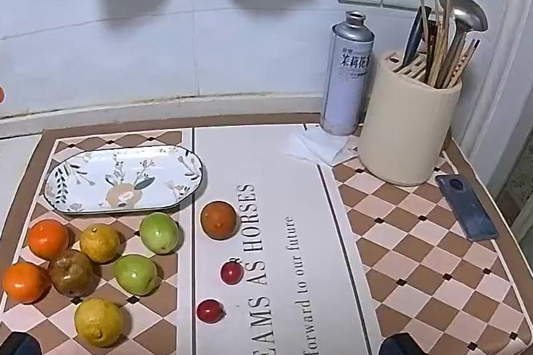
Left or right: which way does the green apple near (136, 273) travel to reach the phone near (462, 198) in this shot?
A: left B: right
B: right
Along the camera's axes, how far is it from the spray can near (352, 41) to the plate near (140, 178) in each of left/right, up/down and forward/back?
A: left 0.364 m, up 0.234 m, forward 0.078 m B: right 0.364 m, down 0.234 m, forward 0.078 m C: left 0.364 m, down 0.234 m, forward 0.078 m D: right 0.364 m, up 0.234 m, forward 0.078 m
C: left 0.364 m, down 0.234 m, forward 0.078 m
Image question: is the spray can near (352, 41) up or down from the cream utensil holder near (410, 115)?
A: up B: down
A: up
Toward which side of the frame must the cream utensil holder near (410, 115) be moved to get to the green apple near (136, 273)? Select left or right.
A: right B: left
B: left
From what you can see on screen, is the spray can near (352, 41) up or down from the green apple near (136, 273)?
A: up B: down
A: up
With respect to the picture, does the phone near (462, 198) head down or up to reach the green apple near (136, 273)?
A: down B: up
A: down
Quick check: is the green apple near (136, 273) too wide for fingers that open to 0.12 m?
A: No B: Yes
A: No
